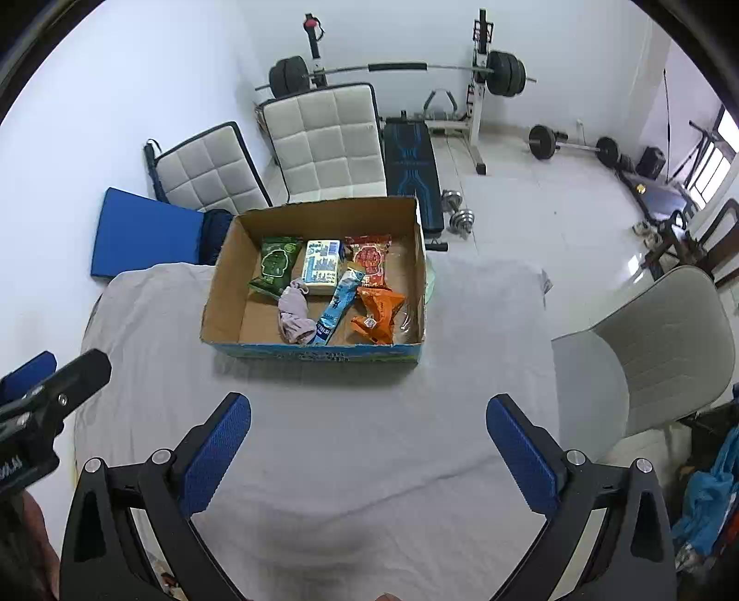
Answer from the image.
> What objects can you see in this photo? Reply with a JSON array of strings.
["open cardboard box", "green snack bag", "red snack bag", "orange packet", "blue tube-shaped packet", "blue and white packet", "greyish-pink bundled fabric", "table with a pale cloth", "barbells", "weight bench", "dumbbells", "chairs", "gripper fingers with blue pads"]
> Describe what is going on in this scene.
A gripper with two blue-padded fingers is held over a table covered by a pale, wrinkled cloth. Towards the far side of the table is an open box with several colourful packets and a bundle of fabric in it. Behind the table is a white-walled room with chairs and weightlifting equipment.
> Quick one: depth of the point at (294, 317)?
436 millimetres.
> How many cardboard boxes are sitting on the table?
There is one cardboard box on the table.
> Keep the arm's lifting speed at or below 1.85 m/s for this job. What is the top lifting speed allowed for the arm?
1.85 m/s
